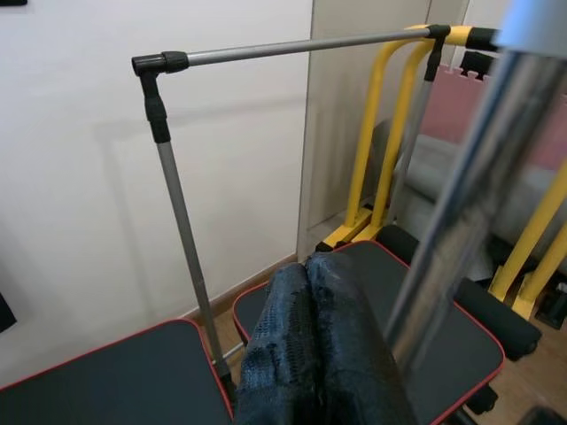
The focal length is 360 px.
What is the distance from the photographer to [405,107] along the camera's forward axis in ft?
3.30

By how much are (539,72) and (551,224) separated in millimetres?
1003

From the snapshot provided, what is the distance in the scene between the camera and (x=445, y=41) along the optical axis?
2.768 ft

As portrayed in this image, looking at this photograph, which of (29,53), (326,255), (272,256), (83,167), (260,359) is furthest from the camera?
(272,256)

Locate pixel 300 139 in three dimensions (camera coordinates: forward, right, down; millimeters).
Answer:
(936, 30, -186)

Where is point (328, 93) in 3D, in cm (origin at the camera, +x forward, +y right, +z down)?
(101.1, 10.9, -33.0)

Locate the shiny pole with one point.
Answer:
[462, 204]

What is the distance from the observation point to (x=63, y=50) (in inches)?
20.25

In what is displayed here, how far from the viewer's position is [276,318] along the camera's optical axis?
0.241 feet

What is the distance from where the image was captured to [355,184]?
115.5 centimetres

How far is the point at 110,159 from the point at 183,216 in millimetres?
198

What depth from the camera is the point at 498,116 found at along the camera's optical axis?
0.11 metres

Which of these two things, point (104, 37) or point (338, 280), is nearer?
point (338, 280)

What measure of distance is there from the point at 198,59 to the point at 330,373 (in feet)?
1.53

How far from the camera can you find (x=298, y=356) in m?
0.07

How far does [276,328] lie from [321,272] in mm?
19

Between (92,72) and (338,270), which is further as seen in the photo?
(92,72)

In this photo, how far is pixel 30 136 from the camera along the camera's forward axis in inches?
21.07
